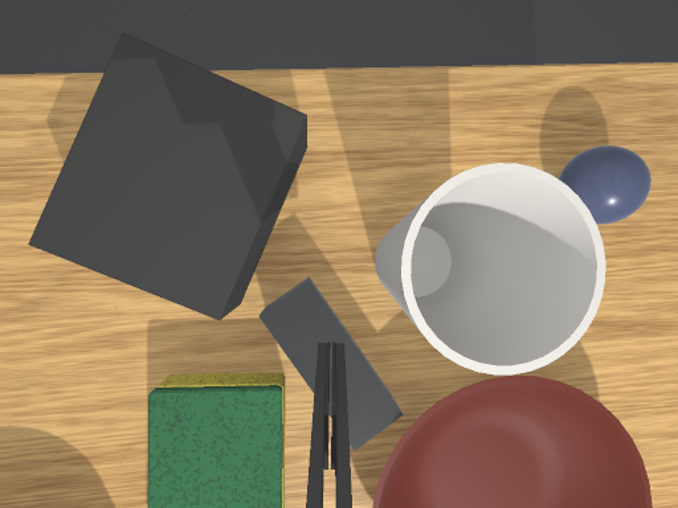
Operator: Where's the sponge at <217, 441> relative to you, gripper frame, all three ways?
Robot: 5.7 cm to the left, 5.9 cm down, 2.3 cm forward
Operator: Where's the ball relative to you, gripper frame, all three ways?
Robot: 14.0 cm to the right, 6.2 cm up, 6.4 cm forward
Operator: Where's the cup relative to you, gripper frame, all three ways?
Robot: 7.7 cm to the right, 2.6 cm up, 3.8 cm forward
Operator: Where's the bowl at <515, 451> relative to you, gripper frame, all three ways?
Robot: 10.9 cm to the right, 9.4 cm down, 4.9 cm forward
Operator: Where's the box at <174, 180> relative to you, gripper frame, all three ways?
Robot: 6.6 cm to the left, 6.7 cm up, 3.6 cm forward
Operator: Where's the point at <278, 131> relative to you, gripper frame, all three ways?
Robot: 2.2 cm to the left, 8.7 cm up, 4.6 cm forward
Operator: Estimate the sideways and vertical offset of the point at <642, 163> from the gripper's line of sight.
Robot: 15.8 cm to the right, 7.1 cm up
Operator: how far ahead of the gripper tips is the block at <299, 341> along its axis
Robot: 3.9 cm
